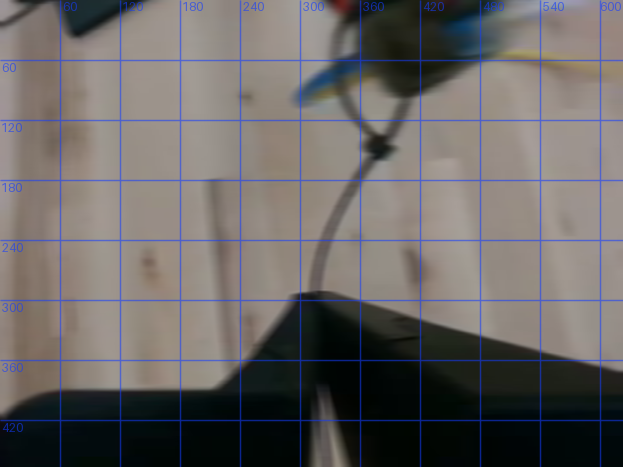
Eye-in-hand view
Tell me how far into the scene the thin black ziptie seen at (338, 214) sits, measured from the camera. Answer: 29.6 centimeters
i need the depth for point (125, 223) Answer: 31.2 centimeters
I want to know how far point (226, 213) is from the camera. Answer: 30.5 centimeters
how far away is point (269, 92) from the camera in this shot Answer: 31.5 centimeters
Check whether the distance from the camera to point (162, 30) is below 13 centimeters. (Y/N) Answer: N
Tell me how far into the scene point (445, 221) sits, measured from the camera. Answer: 28.8 centimeters
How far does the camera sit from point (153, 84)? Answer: 32.7 centimeters
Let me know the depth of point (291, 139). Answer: 30.8 centimeters
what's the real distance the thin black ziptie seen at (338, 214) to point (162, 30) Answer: 20.9 centimeters
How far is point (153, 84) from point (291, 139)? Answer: 12.3 centimeters
